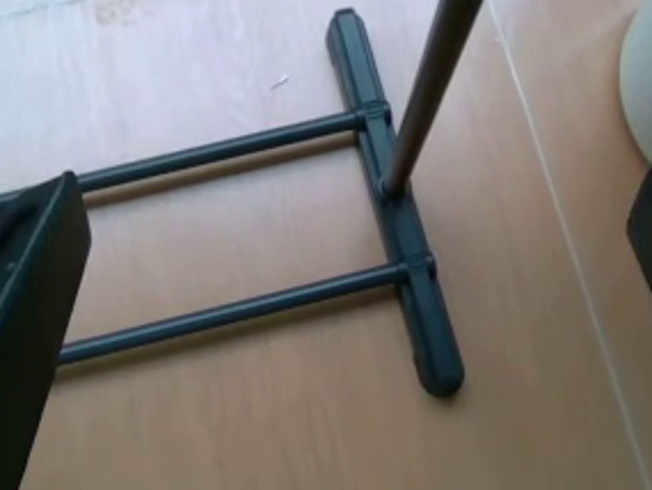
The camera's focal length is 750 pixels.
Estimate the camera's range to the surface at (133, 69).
79.3 cm
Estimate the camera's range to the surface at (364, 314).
73.7 cm
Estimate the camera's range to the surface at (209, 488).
69.4 cm
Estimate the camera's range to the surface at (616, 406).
72.5 cm
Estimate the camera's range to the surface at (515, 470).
70.8 cm
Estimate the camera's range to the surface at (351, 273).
73.3 cm
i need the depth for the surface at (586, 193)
77.5 cm
